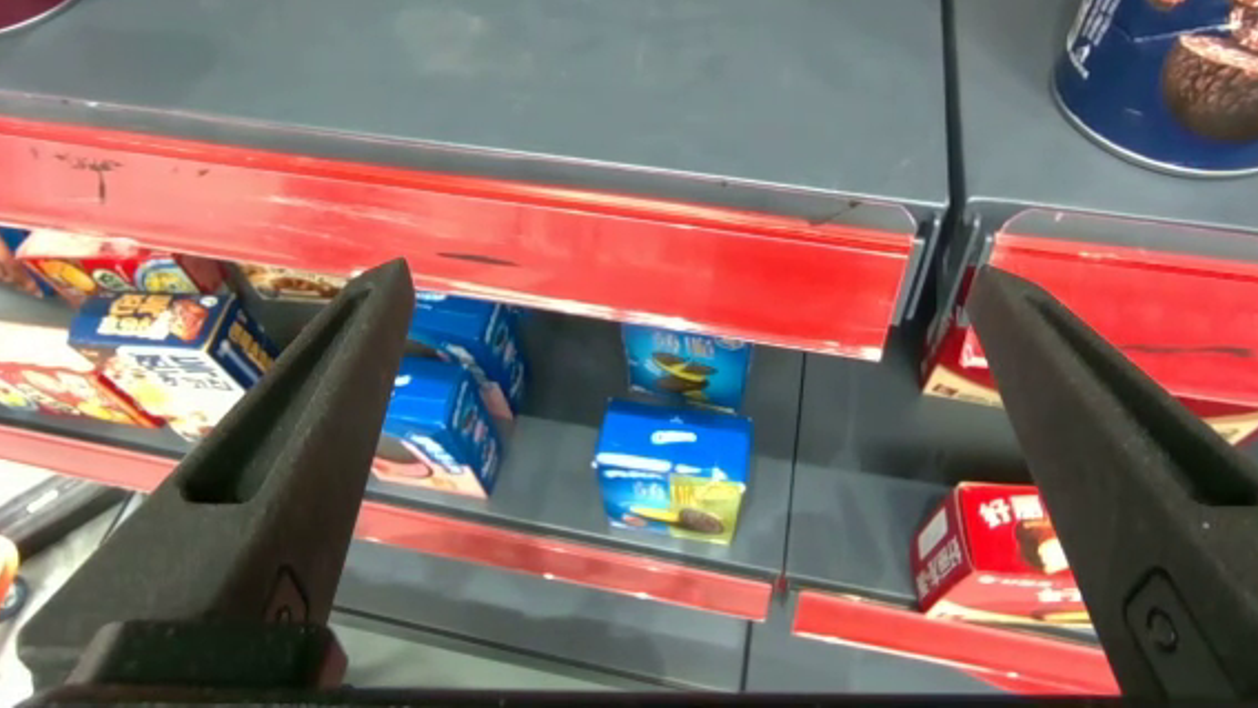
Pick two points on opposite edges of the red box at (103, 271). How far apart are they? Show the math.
True size ≈ 17.7 cm
Endpoints: (21, 261), (219, 286)
Apparent size = √((219 - 21)² + (286 - 261)²) = 200 px
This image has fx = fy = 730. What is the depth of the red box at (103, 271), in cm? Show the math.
Depth = focal length · true size / apparent size = 730 · 17.7 / 200 = 64.6 cm
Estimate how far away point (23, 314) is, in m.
0.647
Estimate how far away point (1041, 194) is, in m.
0.189
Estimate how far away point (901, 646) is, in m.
0.525
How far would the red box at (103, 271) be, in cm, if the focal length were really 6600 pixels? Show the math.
Depth = focal length · true size / apparent size = 6600 · 17.7 / 200 = 584.1 cm
